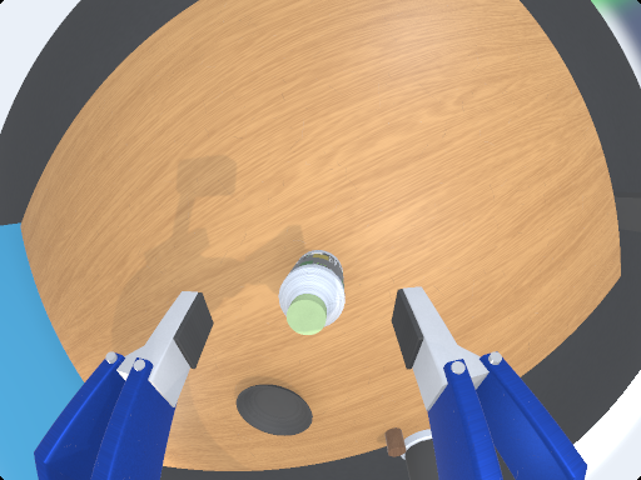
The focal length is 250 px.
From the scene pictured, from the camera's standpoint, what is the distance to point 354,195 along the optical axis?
28.6 centimetres

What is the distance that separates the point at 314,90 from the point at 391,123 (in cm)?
10.3

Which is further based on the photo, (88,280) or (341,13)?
(88,280)

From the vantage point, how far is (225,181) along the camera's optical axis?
29.4 cm

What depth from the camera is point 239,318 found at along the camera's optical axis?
1.044 feet

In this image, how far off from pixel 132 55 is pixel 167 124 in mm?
216

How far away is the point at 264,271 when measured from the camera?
0.306 meters

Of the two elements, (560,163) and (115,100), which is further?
(115,100)

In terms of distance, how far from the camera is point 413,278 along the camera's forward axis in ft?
0.965

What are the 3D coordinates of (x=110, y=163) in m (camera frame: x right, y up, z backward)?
(-0.359, 0.132, -0.302)

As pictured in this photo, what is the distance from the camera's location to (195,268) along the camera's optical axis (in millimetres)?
313

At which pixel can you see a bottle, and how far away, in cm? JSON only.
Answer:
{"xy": [312, 293], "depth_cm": 19.2}

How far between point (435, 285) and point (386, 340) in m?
0.098

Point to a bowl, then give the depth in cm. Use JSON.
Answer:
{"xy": [274, 410], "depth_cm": 33.5}

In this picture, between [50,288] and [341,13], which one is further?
[50,288]

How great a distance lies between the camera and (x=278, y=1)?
0.250 m

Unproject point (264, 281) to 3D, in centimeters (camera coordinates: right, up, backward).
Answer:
(-7.1, -5.4, -30.8)

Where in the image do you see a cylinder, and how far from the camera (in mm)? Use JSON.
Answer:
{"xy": [394, 441], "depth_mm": 299}

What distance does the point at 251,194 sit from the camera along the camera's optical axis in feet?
0.964

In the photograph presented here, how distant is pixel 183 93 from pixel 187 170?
0.406ft
